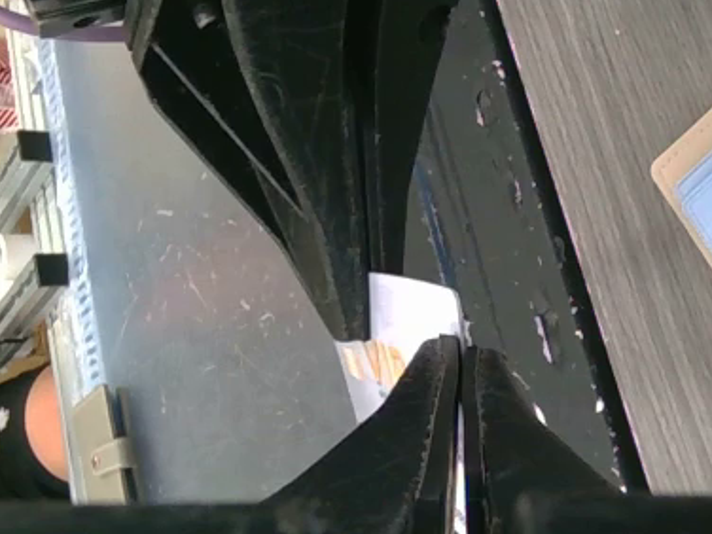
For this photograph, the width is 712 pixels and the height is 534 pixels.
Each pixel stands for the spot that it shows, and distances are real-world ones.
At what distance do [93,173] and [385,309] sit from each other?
561 mm

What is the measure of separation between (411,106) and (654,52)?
0.148 meters

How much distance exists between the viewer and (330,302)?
0.190m

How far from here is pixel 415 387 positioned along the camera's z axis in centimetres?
11.6

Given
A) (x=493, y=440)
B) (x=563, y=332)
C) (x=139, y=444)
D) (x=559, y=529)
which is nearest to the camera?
(x=559, y=529)

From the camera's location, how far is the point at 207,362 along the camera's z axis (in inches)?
21.10

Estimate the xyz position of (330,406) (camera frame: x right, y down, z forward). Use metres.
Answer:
(-0.011, 0.072, 0.428)

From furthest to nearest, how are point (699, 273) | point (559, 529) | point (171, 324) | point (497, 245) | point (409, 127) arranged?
point (171, 324) → point (497, 245) → point (699, 273) → point (409, 127) → point (559, 529)

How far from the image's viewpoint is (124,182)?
25.24 inches

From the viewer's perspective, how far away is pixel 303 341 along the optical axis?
44.7cm

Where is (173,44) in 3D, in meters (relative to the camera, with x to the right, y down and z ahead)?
(-0.036, -0.045, 0.172)

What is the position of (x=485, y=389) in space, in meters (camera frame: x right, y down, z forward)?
(0.018, 0.017, 0.113)

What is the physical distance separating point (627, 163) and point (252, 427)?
0.293 meters

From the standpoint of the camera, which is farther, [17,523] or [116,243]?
[116,243]

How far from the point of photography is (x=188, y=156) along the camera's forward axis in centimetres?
55.4

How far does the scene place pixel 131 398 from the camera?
637 millimetres

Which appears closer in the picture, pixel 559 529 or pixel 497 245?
pixel 559 529

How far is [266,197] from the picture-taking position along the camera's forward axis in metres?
0.197

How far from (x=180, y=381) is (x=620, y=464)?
353mm

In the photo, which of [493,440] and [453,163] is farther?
[453,163]

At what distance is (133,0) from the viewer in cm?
16.9

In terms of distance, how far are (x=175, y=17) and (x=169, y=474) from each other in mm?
473

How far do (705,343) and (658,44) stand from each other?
103mm
